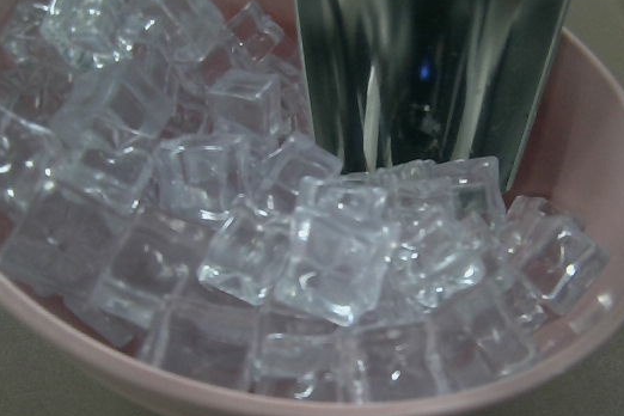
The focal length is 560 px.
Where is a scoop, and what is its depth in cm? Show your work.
Pixel: (438, 59)
Opposite edges: (305, 71), (549, 71)
Apparent span = 549 - 305 = 244 px
Real span ≈ 8.7 cm
Depth = focal length · real span / apparent span = 560 · 8.7 / 244 = 20.0 cm
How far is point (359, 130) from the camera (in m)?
0.209
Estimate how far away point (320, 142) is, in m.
0.212
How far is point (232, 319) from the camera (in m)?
0.150
